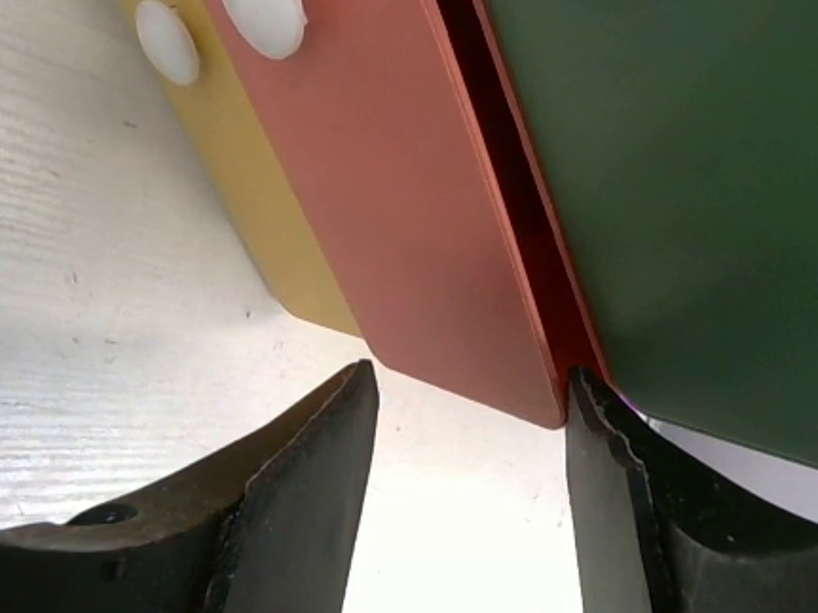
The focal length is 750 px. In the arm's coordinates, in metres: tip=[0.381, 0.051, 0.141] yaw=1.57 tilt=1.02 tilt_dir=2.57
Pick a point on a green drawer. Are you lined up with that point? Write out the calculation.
Green drawer: at (803, 213)
Where the gripper would land if it went straight down: (225, 322)
Gap right in the image ~ -0.005 m, after correcting for the viewing angle (in raw pixels, the point is right of the landing spot)
Gap up in the image ~ 0.033 m
Image right, in the arm's axes = (cos(yaw), sin(yaw)) = (cos(1.57), sin(1.57)) = (0.001, 1.000)
Image up, in the arm's axes = (-sin(yaw), cos(yaw)) = (-1.000, 0.001)
Move = gap right * image right + gap up * image up = -0.005 * (0.001, 1.000) + 0.033 * (-1.000, 0.001) = (-0.033, -0.005) m
New position = tip + move = (0.381, 0.051) + (-0.033, -0.005) = (0.348, 0.046) m
Length of the move = sqrt((-0.033)**2 + (-0.005)**2) = 0.033 m
Lined up (within 0.02 m)? 0.033 >= 0.02, so no
